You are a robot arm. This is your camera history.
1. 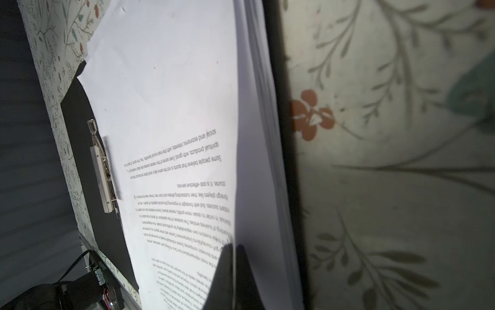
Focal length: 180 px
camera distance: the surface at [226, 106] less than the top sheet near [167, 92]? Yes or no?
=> yes
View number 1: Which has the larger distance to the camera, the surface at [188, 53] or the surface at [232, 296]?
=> the surface at [188, 53]
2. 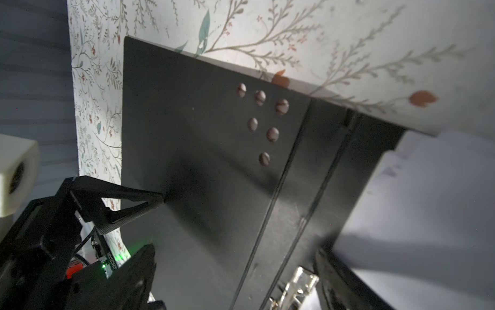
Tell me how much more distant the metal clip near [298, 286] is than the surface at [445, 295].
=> 1.2 inches
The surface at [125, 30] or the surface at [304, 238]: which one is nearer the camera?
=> the surface at [304, 238]
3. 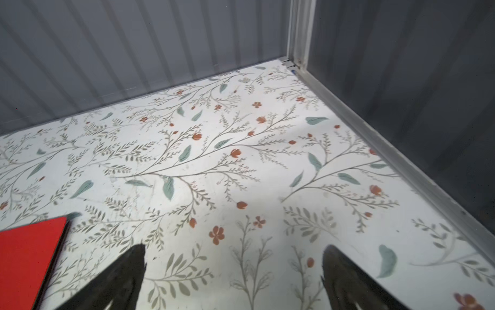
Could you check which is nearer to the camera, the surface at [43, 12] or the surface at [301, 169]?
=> the surface at [301, 169]
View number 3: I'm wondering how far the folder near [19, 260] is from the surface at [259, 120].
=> 13.1 inches
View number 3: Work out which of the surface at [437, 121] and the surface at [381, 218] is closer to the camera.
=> the surface at [381, 218]
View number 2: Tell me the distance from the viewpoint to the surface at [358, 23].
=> 3.1 inches
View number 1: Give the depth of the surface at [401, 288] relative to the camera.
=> 2.6 inches
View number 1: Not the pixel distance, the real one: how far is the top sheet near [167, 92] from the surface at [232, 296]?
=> 4.2 inches
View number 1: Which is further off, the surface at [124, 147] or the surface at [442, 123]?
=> the surface at [124, 147]
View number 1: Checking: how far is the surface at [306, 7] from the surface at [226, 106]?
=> 1.9 inches
